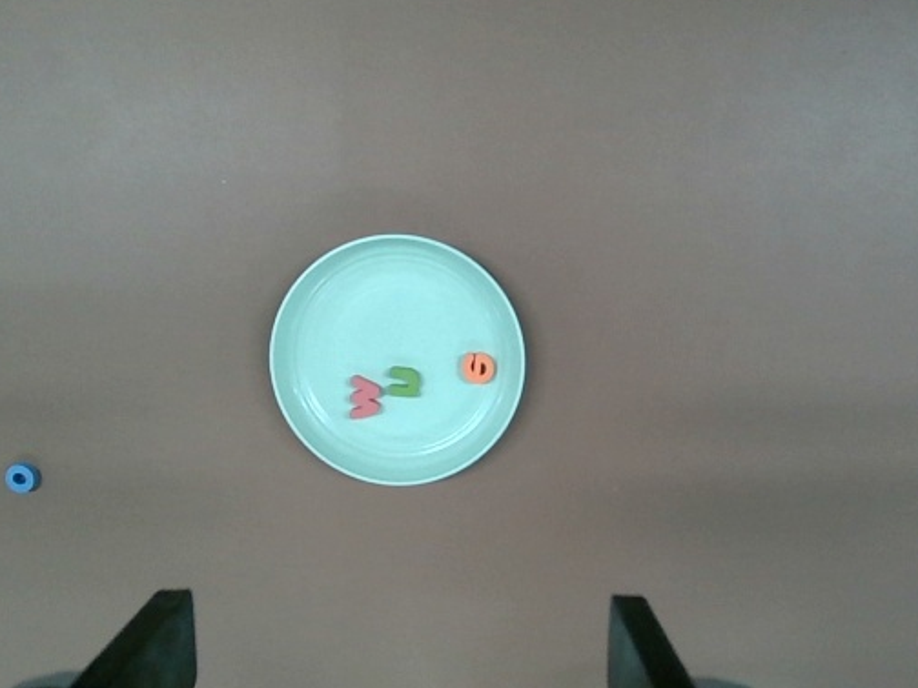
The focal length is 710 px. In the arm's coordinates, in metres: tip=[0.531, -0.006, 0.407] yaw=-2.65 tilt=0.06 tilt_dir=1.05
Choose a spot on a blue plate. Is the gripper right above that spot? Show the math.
Blue plate: pixel (383, 304)
Where the gripper would land: (461, 354)
Error right in the image: about -0.062 m
Error up in the image: about 0.040 m
Image right, in the arm's axes = (cos(yaw), sin(yaw)) = (cos(-2.65), sin(-2.65)) = (-0.882, -0.472)
Image up, in the arm's axes = (-sin(yaw), cos(yaw)) = (0.472, -0.882)
Move = error right * image right + error up * image up = -0.062 * (-0.882, -0.472) + 0.040 * (0.472, -0.882) = (0.074, -0.006) m
New position = tip + move = (0.531, -0.006) + (0.074, -0.006) = (0.605, -0.012) m
Distance to move = sqrt(0.074^2 + (-0.006)^2) = 0.074 m
Lined up (within 0.02 m)? 0.074 >= 0.02, so no
